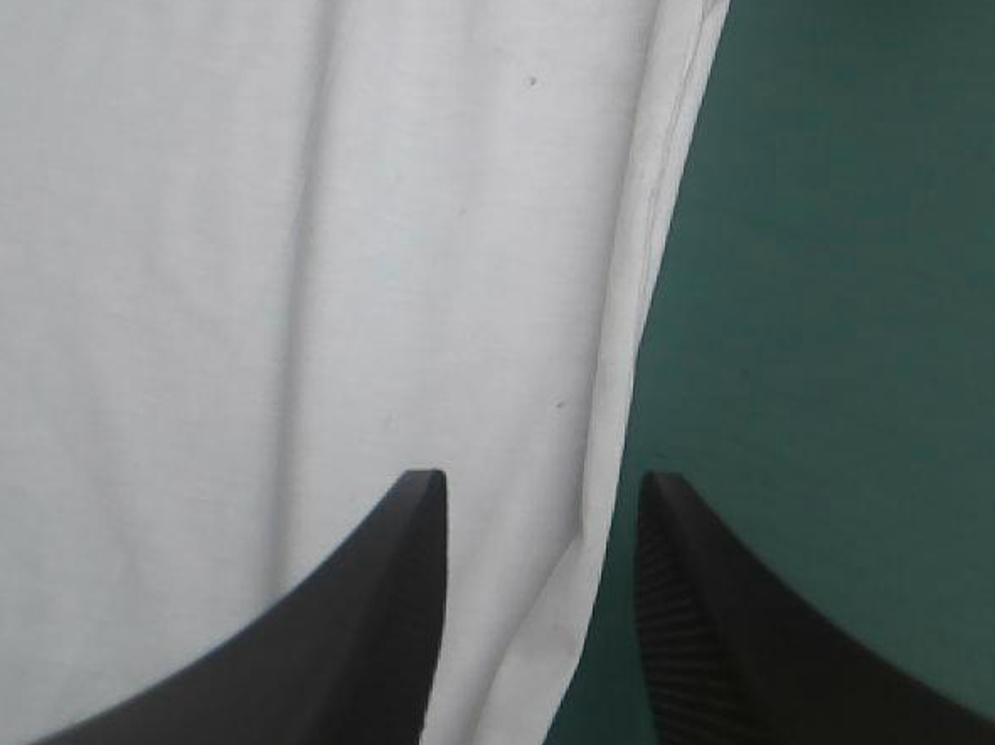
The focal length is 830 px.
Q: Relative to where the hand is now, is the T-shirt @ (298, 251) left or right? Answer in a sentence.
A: I'm going with left.
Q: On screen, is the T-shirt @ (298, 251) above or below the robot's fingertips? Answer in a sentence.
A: In the image, the T-shirt @ (298, 251) is above the robot's fingertips.
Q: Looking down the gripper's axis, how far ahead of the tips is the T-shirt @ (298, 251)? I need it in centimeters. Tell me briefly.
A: 16.1 cm ahead.
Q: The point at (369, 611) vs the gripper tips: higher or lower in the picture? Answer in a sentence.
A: The point at (369, 611) is lower in the picture.
